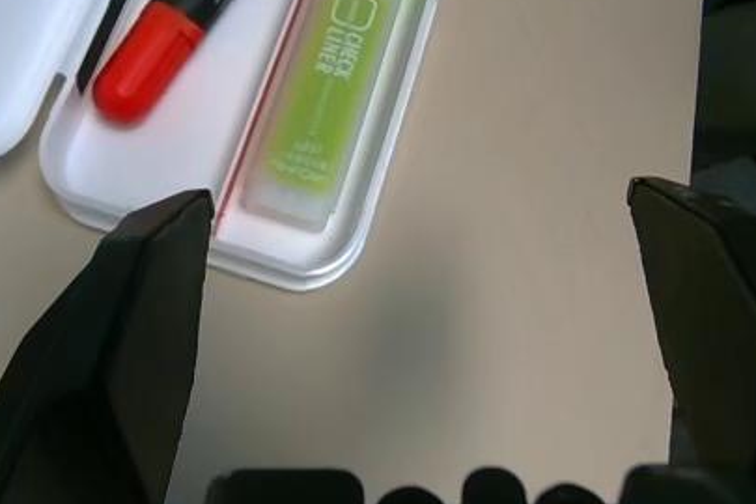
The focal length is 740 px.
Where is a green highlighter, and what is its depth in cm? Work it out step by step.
Pixel: (310, 142)
Opposite edges: (300, 37), (380, 64)
Apparent span = sqrt((380 - 300)**2 + (64 - 37)**2) = 84 px
True span ~ 2.4 cm
Distance from the camera = focal length * true span / apparent span = 740 * 2.4 / 84 = 21.1 cm
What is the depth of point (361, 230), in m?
0.202
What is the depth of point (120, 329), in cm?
8.4
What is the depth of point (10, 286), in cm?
18.1
